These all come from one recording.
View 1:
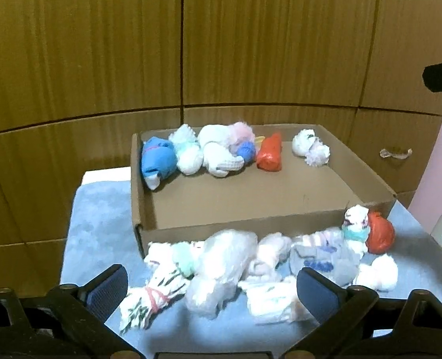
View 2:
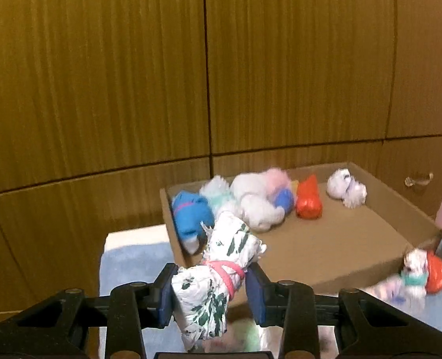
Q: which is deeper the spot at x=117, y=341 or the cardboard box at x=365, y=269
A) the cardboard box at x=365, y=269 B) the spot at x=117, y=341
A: A)
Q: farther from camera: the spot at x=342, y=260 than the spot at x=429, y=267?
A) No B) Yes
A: B)
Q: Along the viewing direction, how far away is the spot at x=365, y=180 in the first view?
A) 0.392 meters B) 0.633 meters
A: A)
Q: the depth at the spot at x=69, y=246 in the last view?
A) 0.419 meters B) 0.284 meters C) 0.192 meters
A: A)
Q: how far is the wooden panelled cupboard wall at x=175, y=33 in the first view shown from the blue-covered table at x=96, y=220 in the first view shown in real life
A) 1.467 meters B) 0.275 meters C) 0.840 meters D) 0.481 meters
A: B)
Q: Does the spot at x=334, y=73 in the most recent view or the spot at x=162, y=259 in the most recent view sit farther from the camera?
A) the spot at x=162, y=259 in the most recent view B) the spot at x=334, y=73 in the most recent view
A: B)
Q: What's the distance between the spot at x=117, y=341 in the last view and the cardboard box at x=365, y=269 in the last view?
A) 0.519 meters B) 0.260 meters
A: B)
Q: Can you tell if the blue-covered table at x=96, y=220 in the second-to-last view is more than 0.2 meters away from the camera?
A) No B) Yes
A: B)
